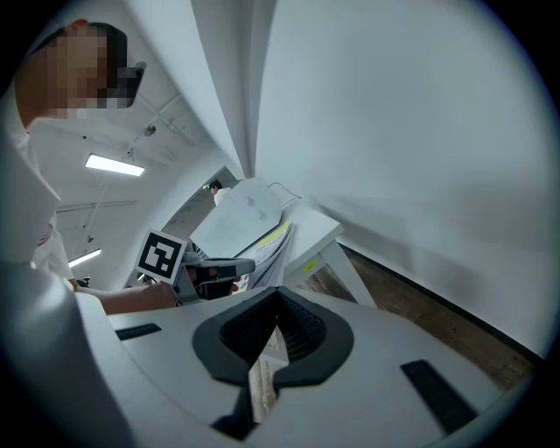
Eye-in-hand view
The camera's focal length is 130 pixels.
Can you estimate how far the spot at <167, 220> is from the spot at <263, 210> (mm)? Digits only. 3992
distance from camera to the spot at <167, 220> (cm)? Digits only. 312.4
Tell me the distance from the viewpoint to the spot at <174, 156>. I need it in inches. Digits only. 112.1
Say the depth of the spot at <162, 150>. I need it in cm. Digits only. 229.8
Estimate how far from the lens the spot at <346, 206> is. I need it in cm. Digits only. 72.2
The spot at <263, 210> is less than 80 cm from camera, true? yes
